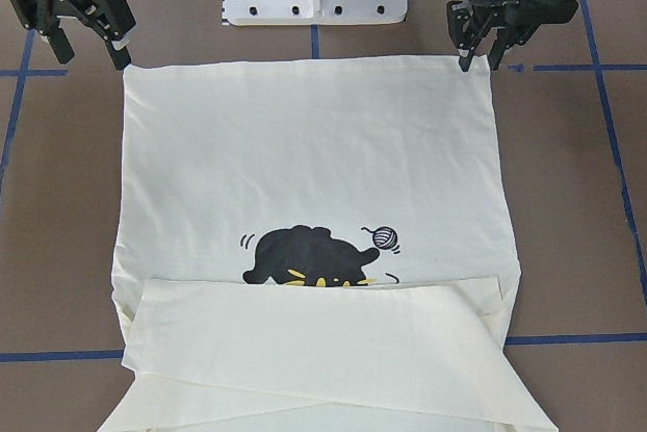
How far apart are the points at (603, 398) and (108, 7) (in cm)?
69.2
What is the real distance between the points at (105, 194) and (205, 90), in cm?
19.4
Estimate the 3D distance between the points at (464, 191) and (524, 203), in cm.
7.9
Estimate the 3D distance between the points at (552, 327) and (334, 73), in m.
0.45
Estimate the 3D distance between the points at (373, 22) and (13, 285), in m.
0.59
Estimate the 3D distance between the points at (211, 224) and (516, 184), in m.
0.39
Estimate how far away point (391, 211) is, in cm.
90.8
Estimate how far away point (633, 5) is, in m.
1.07
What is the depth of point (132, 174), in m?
0.91
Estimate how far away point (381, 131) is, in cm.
96.1
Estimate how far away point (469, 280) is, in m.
0.87
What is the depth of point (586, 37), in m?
1.05
